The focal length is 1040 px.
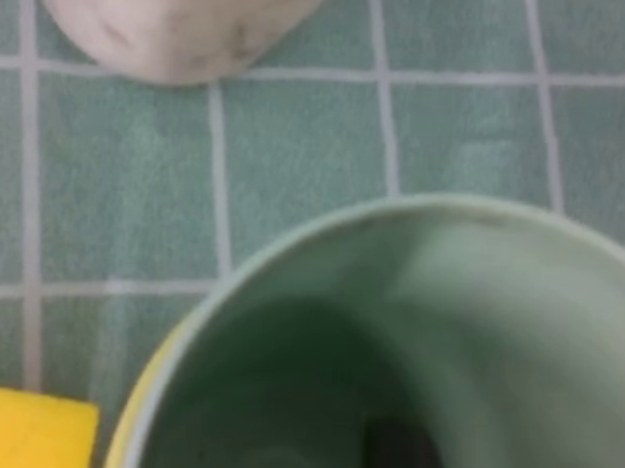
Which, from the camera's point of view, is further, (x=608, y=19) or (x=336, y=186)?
(x=608, y=19)

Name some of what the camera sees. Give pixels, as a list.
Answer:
- green cup [581,362]

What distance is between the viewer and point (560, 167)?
24.7 centimetres

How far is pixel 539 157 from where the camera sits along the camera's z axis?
0.246 m

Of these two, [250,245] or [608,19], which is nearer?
[250,245]

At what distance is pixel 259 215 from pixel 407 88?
47 millimetres

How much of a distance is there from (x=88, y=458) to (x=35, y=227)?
0.188 ft

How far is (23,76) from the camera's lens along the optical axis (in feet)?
0.703

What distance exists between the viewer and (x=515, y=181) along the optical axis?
0.243 meters

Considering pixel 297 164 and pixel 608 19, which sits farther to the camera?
pixel 608 19

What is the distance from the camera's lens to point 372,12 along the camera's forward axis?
0.241 metres

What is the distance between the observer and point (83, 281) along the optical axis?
209 millimetres

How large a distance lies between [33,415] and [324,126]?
96 mm

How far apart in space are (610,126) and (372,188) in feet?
0.204

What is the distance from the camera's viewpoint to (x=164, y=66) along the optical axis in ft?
0.673

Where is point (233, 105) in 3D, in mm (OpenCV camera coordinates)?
(-17, -28, 226)

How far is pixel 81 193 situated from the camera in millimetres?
213

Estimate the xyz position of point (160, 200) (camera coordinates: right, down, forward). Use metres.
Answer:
(-0.032, -0.007, 0.217)
